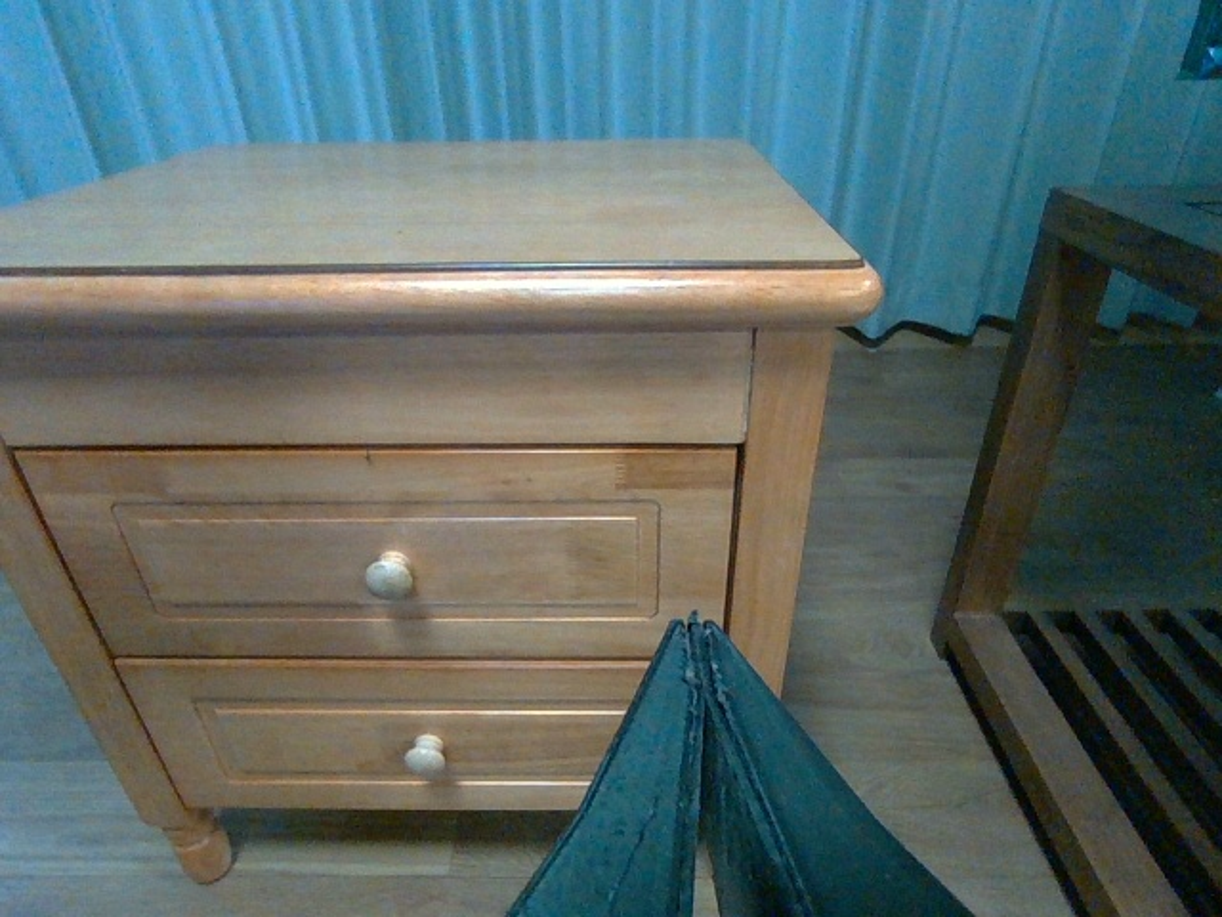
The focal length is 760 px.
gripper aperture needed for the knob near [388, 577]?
I'd put it at 2.5 cm.

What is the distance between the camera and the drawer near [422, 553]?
Around 42.5 cm.

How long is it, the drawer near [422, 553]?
Maybe 37.8 cm.

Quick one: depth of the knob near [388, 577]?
Roughly 41.4 cm from the viewpoint.

